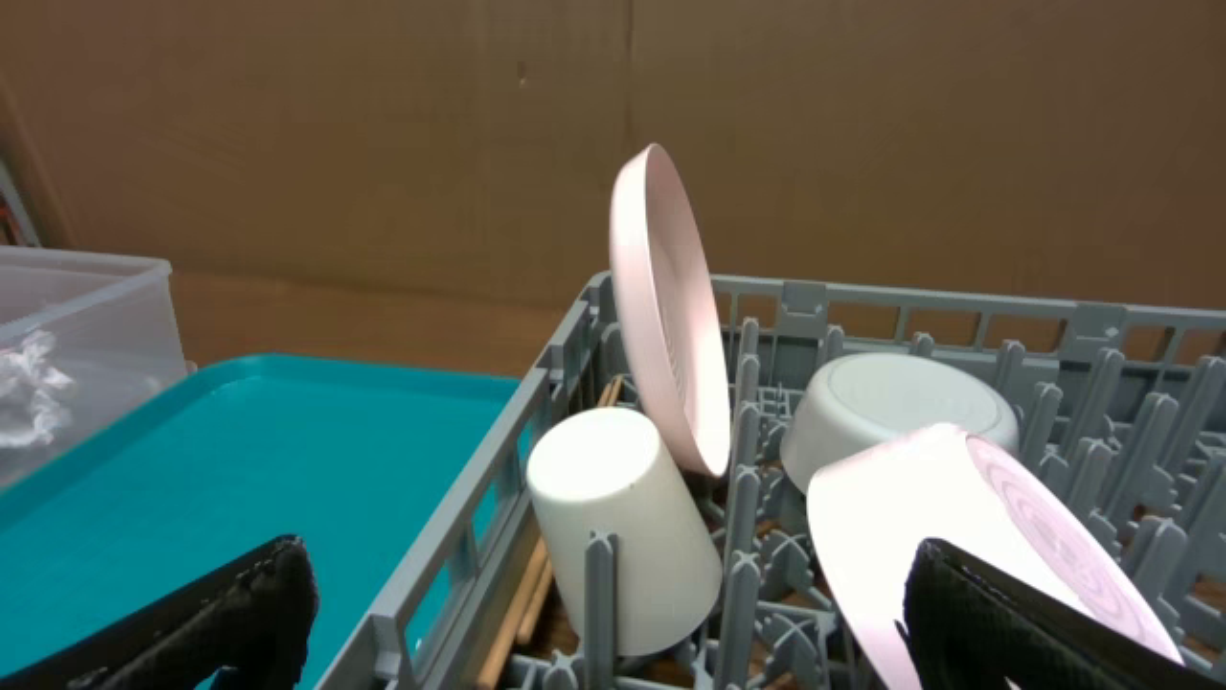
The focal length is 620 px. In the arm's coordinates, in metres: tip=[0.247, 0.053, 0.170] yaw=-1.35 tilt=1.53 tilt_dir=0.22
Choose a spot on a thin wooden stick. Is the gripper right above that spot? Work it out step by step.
Thin wooden stick: at (525, 585)
Going straight down, the gripper lands: below the image
Error right in the image ~ -0.038 m
Error up in the image ~ 0.137 m
Image right, in the arm's axes = (cos(yaw), sin(yaw)) = (cos(-1.35), sin(-1.35)) = (0.219, -0.976)
Image up, in the arm's axes = (-sin(yaw), cos(yaw)) = (0.976, 0.219)
Move = error right * image right + error up * image up = -0.038 * (0.219, -0.976) + 0.137 * (0.976, 0.219) = (0.125, 0.067) m
New position = tip + move = (0.247, 0.053) + (0.125, 0.067) = (0.372, 0.120) m
Distance to move = sqrt(0.125**2 + 0.067**2) = 0.142 m
Lined up (within 0.02 m)? 0.142 >= 0.02, so no
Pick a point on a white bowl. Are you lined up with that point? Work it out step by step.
White bowl: at (878, 393)
Going straight down, the gripper lands: below the image
Error right in the image ~ 0.134 m
Error up in the image ~ 0.197 m
Image right, in the arm's axes = (cos(yaw), sin(yaw)) = (cos(-1.35), sin(-1.35)) = (0.219, -0.976)
Image up, in the arm's axes = (-sin(yaw), cos(yaw)) = (0.976, 0.219)
Move = error right * image right + error up * image up = 0.134 * (0.219, -0.976) + 0.197 * (0.976, 0.219) = (0.222, -0.088) m
New position = tip + move = (0.247, 0.053) + (0.222, -0.088) = (0.469, -0.035) m
Distance to move = sqrt(0.222**2 + (-0.088)**2) = 0.239 m
Lined up (within 0.02 m)? 0.239 >= 0.02, so no
